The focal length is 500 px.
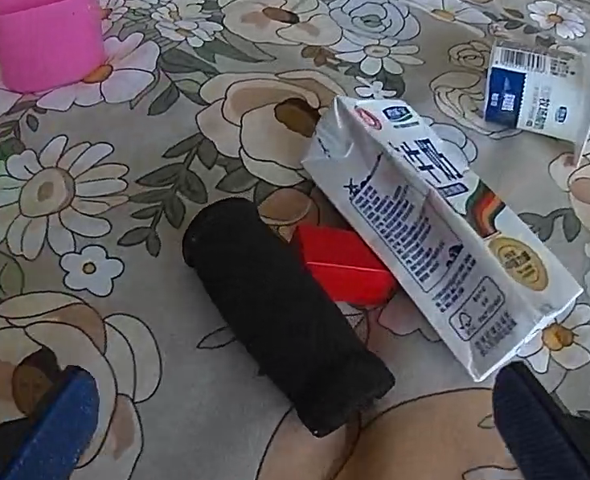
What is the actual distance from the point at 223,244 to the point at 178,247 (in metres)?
0.03

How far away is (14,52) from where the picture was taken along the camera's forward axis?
22.0cm

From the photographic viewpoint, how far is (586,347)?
0.615ft

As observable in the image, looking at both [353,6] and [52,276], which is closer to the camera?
[52,276]

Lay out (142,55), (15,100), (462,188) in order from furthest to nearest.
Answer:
(142,55), (15,100), (462,188)

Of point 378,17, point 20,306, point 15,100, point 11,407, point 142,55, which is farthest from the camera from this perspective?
point 378,17

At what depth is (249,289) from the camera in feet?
0.54

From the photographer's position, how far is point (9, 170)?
20.3 centimetres

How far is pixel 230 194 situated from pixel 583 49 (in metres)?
0.37

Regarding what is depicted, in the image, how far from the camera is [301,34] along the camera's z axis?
11.81 inches

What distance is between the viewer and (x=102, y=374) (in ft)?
0.49

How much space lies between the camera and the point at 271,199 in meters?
0.21

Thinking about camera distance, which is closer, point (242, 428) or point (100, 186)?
point (242, 428)

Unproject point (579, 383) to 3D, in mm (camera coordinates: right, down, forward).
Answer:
(119, 60, 175)

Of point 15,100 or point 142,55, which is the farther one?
point 142,55

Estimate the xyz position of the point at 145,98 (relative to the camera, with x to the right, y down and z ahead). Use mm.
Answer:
(-78, -74, 244)

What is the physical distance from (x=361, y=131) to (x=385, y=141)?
0.036 feet

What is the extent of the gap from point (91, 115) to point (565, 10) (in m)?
0.48

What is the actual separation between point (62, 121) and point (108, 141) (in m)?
0.03

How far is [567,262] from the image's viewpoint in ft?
0.71

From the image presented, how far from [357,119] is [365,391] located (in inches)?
4.14

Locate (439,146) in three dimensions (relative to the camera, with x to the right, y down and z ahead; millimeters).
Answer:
(62, -40, 206)

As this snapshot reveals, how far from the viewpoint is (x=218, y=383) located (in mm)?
158
